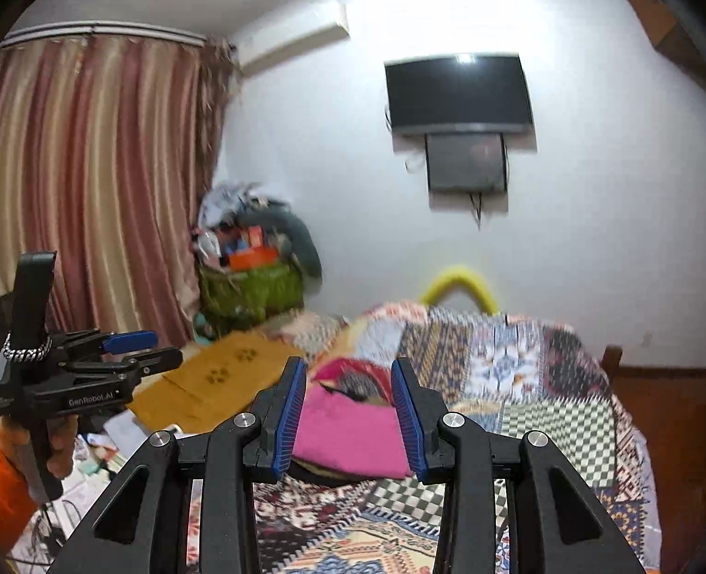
**Question:** how far away is pixel (449,392) from pixel (358,119)
[A] 723 cm
[B] 147 cm
[C] 250 cm
[D] 425 cm
**Answer:** B

**Question:** Say the depth of pixel (488,312).
[A] 74 cm
[B] 142 cm
**Answer:** B

**Question:** What depth would a depth sensor at the camera report for pixel (135,248)?
[A] 300 cm
[B] 197 cm
[C] 130 cm
**Answer:** C

**Question:** Estimate, in the real 3D scene, the distance from pixel (198,158) to pixel (131,151).
[A] 111 cm
[B] 450 cm
[C] 224 cm
[D] 55 cm
**Answer:** D

**Question:** Work out how much farther pixel (470,143) lies from the camera than pixel (449,392) does.
[A] 55 cm
[B] 121 cm
**Answer:** A

**Question:** How far away does pixel (358,119) sit from the point where this was shot?
[A] 144 cm
[B] 67 cm
**Answer:** A

**Question:** Pixel (198,158) — depth?
[A] 240 cm
[B] 170 cm
**Answer:** B

